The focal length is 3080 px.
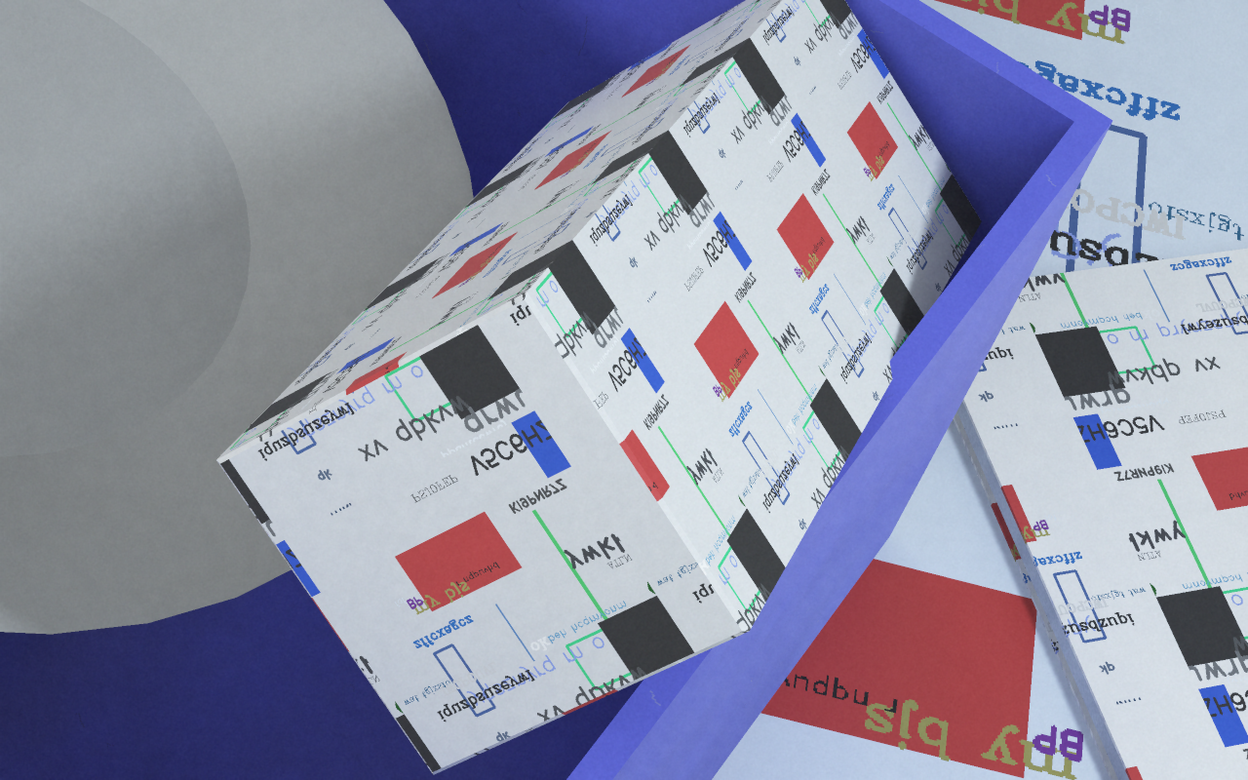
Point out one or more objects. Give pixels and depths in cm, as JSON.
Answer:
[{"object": "box", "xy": [613, 379], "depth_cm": 52.4}]

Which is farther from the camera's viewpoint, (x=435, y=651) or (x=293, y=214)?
(x=293, y=214)

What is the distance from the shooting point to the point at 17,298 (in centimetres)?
63.4

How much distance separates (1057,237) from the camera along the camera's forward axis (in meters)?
0.882

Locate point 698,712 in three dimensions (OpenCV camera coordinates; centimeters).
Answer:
(1.5, 6.5, 62.1)

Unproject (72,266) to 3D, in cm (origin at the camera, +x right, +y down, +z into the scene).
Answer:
(-11.5, -2.6, 64.4)

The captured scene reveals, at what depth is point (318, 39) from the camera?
690 millimetres

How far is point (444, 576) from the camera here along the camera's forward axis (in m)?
0.539

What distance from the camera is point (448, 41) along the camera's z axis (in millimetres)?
767

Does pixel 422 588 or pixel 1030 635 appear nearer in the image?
pixel 422 588

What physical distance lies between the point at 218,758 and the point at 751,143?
214 mm

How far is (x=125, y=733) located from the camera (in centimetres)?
72.2

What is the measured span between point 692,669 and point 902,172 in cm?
14.9

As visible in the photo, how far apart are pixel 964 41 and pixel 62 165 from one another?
0.198m

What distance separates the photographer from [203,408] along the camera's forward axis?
0.636 metres

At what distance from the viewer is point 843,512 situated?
0.649 metres

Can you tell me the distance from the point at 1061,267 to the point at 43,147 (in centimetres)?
33.1

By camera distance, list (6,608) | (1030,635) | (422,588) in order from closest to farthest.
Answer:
(422,588), (6,608), (1030,635)
